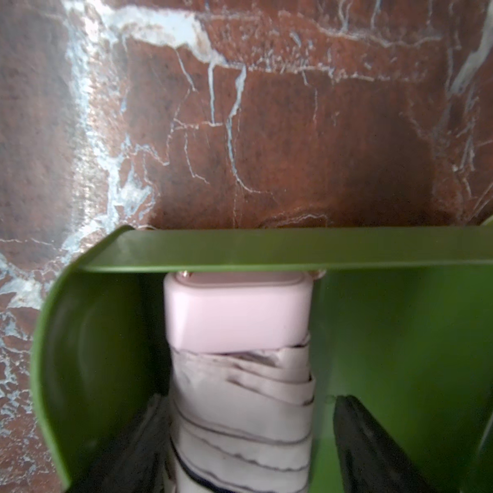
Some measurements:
In the wrist camera image, what side-to-side and up-down translation aligns the tool tip with the folded pink umbrella?
=> Shift 0.4 cm left and 0.6 cm up.
